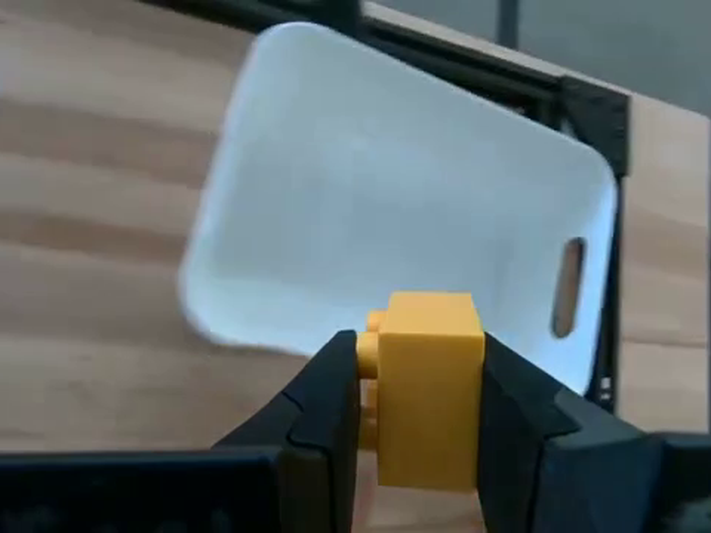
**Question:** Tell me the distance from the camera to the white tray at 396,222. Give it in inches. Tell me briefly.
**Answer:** About 11.8 inches from the camera.

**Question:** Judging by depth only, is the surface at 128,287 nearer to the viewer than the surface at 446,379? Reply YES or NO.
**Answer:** NO

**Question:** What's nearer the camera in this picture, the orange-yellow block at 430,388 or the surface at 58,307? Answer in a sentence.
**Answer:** It's the orange-yellow block at 430,388.

